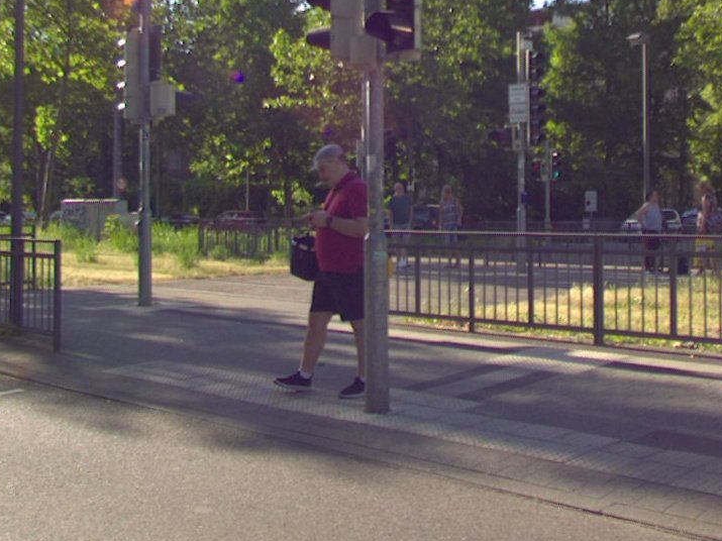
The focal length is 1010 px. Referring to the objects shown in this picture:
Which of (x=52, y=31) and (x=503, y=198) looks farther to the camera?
(x=503, y=198)

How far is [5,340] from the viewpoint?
34.2ft

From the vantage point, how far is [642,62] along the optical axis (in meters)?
18.8

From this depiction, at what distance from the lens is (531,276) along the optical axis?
931 cm

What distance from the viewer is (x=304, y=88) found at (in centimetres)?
3911

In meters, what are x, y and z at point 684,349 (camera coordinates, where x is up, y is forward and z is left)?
(-0.63, 8.29, -2.68)

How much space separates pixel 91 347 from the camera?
34.5ft

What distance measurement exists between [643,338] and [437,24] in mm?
25699

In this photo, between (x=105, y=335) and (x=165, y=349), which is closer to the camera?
(x=165, y=349)

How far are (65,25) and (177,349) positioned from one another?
24.3 m

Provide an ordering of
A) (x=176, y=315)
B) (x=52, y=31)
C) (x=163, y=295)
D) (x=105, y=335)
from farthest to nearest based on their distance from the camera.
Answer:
1. (x=52, y=31)
2. (x=163, y=295)
3. (x=176, y=315)
4. (x=105, y=335)

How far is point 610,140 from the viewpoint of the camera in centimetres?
5087

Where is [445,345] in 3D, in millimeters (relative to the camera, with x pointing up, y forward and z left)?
(-708, 9950, -847)

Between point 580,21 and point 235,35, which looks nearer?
point 235,35

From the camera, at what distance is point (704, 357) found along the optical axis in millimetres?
8458

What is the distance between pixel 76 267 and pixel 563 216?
1105 inches

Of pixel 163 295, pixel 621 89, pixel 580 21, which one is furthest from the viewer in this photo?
pixel 580 21

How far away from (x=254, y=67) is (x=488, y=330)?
29.9 m

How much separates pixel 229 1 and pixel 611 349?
41.0m

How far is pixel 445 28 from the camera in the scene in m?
35.2

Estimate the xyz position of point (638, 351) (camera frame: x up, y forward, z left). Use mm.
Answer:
(-694, 8903, -2467)

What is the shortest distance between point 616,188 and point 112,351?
145 ft

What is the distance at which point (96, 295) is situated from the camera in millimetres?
17097
